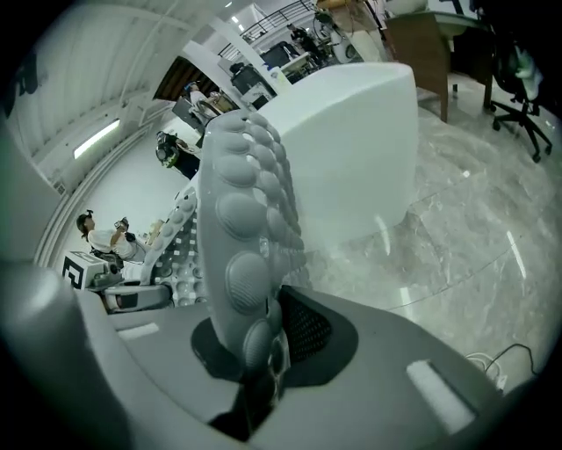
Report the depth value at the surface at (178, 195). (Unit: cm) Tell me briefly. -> The camera depth at the surface at (178, 195) is 315.1 cm.
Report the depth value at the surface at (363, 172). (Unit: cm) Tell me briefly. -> The camera depth at the surface at (363, 172) is 30.1 cm.
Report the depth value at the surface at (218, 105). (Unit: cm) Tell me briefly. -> The camera depth at the surface at (218, 105) is 214.9 cm.
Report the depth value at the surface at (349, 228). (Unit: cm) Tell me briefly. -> The camera depth at the surface at (349, 228) is 50.7 cm.
